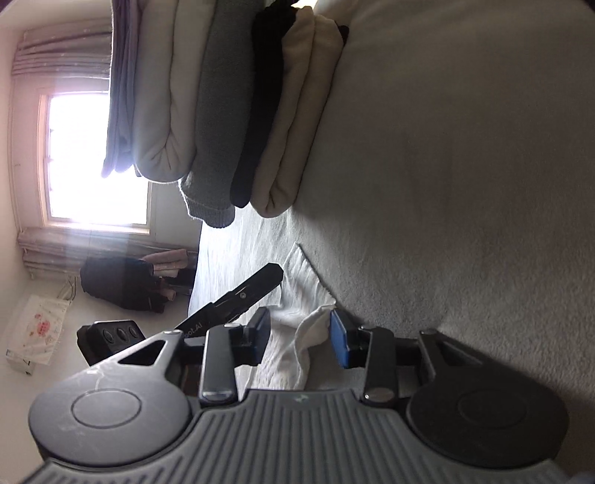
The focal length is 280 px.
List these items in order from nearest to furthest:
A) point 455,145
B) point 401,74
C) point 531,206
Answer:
point 531,206 < point 455,145 < point 401,74

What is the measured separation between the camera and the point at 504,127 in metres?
0.067

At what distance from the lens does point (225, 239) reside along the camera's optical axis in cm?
60.5

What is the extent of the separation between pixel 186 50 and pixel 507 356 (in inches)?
10.04

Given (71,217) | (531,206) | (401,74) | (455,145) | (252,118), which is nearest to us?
(531,206)

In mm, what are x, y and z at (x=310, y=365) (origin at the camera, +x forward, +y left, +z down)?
(173, -7, 78)

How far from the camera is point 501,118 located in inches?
2.68

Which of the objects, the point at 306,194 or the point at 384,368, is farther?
the point at 306,194

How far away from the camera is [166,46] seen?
151 millimetres

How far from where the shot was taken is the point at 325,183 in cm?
19.5

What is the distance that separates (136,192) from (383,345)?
2.911 meters

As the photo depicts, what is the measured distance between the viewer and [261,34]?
0.513 ft

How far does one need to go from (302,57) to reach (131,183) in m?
2.780

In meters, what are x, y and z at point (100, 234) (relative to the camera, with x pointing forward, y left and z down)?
(2.309, 2.034, -0.133)

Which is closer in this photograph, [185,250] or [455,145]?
[455,145]

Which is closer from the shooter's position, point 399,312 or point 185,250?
point 399,312

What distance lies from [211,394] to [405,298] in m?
0.089

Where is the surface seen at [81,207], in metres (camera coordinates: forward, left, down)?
(2.229, 2.286, -0.426)

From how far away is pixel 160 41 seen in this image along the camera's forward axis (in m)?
0.146

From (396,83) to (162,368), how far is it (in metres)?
0.158

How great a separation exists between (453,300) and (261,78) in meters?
0.191

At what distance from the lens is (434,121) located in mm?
99

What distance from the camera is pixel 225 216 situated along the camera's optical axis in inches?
9.56
